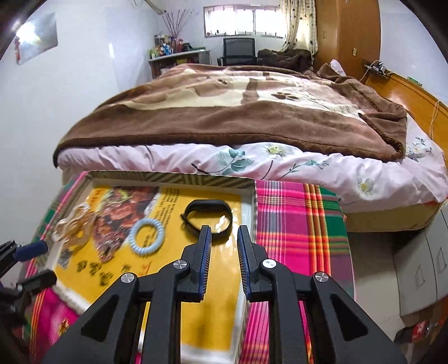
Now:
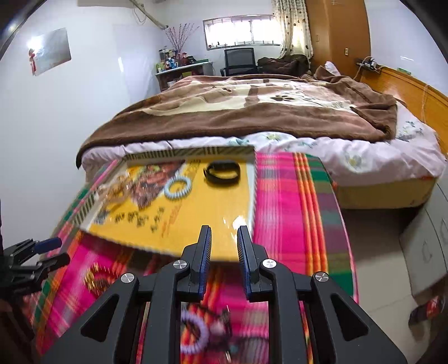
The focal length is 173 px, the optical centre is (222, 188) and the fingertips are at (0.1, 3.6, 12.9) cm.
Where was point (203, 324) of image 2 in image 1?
out of view
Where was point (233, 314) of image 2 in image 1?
out of view
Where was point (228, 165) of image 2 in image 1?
[214, 208]
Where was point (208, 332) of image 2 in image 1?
out of view
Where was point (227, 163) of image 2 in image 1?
[214, 204]
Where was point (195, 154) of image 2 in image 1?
[172, 181]
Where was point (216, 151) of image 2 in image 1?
[201, 181]
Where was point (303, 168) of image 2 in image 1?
[317, 212]
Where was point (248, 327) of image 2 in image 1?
out of view
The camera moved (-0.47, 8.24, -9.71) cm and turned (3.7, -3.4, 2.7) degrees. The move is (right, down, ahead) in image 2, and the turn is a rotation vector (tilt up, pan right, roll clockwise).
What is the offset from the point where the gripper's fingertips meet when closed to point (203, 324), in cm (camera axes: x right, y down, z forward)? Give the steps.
In image 1: out of view, so can't triangulate
Estimated depth: about 13.8 cm
Right of the camera: about -2.0 cm
Down from the camera: about 14.3 cm
Offset = (right, down, depth) - fingertips = (-2.0, 14.3, 13.8) - (0.1, 3.6, 12.9) = (-2.1, 10.7, 0.9) cm
Between the fingers? no
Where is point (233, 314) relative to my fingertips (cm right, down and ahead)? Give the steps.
In image 1: out of view, so can't triangulate
Estimated depth: about 15.2 cm
Right of the camera: about 1.2 cm
Down from the camera: about 13.8 cm
Offset = (right, down, depth) - fingertips = (1.2, 13.8, 15.2) - (0.1, 3.6, 12.9) = (1.1, 10.2, 2.3) cm
Between the fingers? no
